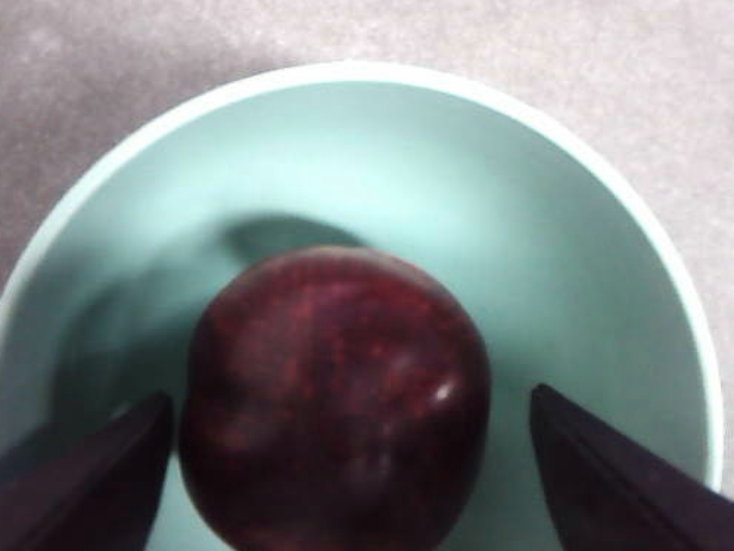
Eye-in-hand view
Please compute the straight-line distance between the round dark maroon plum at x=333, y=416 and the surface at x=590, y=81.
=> about 12.2 cm
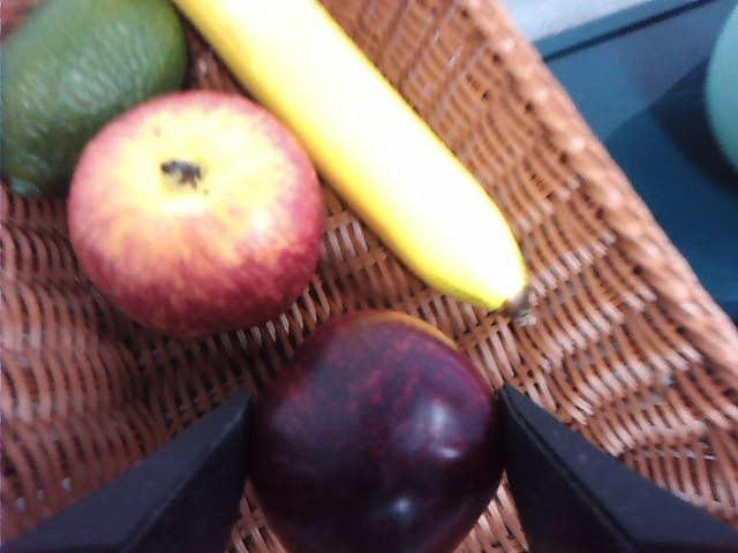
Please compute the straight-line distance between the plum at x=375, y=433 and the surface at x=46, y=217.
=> about 14.4 cm
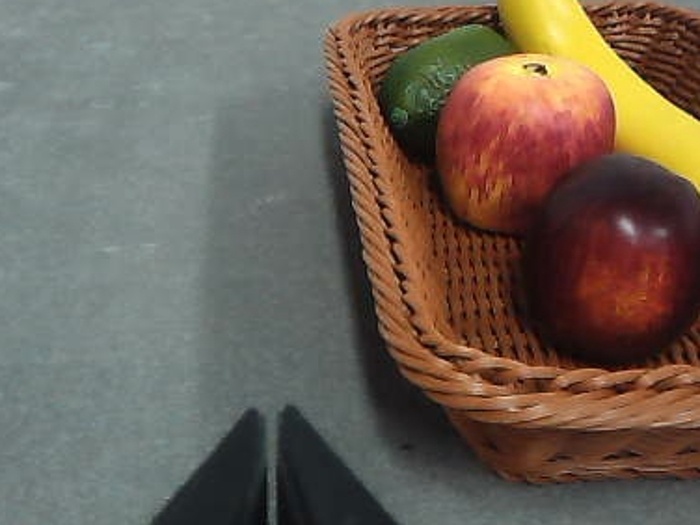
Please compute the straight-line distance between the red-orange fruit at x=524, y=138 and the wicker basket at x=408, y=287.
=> about 10.8 cm
